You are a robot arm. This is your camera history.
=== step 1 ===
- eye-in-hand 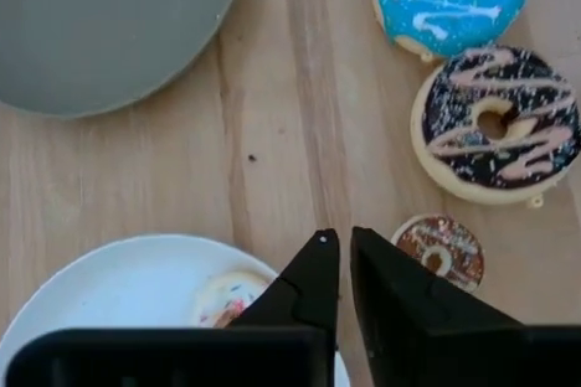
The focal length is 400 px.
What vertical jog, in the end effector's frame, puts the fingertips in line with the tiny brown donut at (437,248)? down 5.2 centimeters
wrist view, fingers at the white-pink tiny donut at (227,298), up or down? down
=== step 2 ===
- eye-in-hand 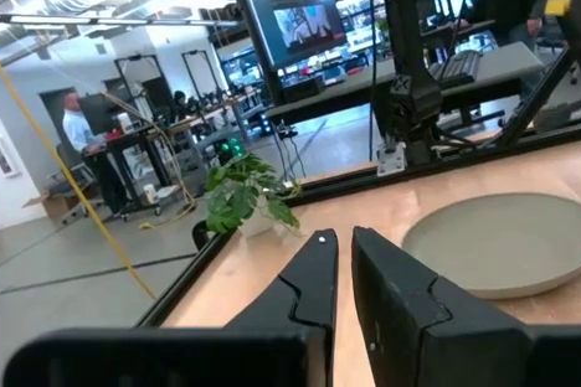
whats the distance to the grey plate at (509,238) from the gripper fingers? 39.4 centimeters
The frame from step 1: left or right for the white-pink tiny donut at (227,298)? left
